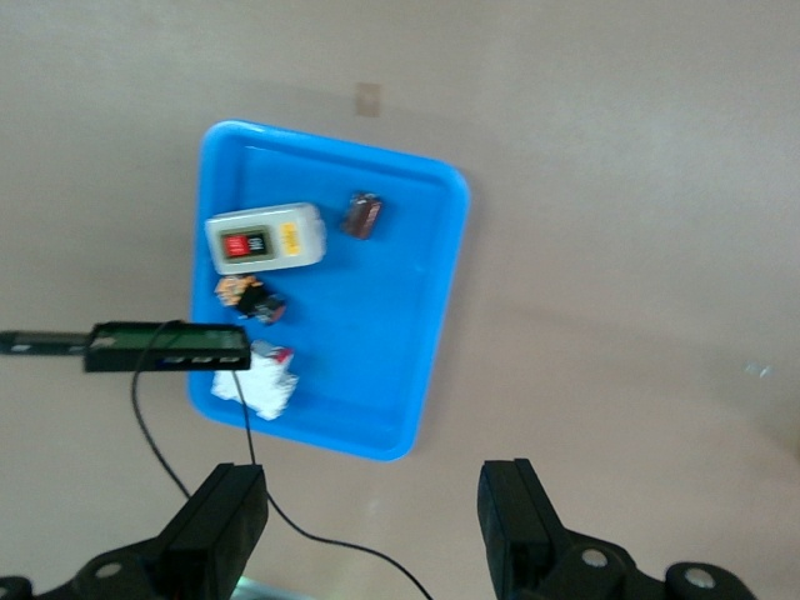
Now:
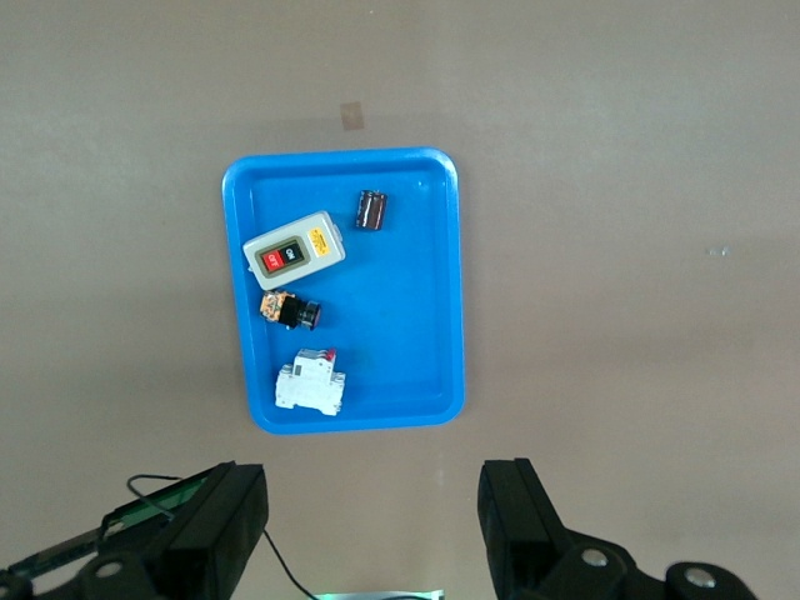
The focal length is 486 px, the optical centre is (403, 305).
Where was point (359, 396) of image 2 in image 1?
[306, 404]
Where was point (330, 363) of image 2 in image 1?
[281, 364]
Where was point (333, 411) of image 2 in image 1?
[272, 415]
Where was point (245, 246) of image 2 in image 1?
[208, 222]
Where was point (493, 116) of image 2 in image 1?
[533, 142]
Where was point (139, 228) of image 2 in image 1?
[113, 165]
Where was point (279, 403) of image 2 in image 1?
[216, 391]
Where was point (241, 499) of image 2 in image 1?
on the gripper
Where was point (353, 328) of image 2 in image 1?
[315, 333]
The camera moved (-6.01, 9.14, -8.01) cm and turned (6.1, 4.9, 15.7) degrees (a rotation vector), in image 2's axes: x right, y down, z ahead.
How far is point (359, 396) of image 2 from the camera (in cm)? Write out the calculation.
Same point in image 1: (306, 404)
Lens distortion: small
Corrected for the turn = (306, 404) rotated by (-6.1, -4.9, -15.7) degrees = (298, 491)
Disparity in y = 491 − 396 = 95 px
Pixels from centre = 491 − 305 = 186 px
Depth = (focal length × move down − pixels from centre × move ahead) / disparity = (486 × 9.14 − 186 × (-8.01)) / 95 = (4442.04 − (-1489.86)) / 95 = 5931.9 / 95 = 62.4 cm
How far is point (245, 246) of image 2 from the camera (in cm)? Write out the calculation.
Same point in image 1: (208, 222)
Lens distortion: small
Corrected for the turn = (208, 222) rotated by (-6.1, -4.9, -15.7) degrees = (151, 335)
Disparity in x = 151 − 245 = -94 px
Pixels from centre = 151 − 403 = -252 px
Depth = (focal length × move right − pixels from centre × move ahead) / disparity = (486 × (-6.01) − (-252) × (-8.01)) / (-94) = (-2920.86 − 2018.52) / (-94) = -4939.38 / (-94) = 52.5 cm
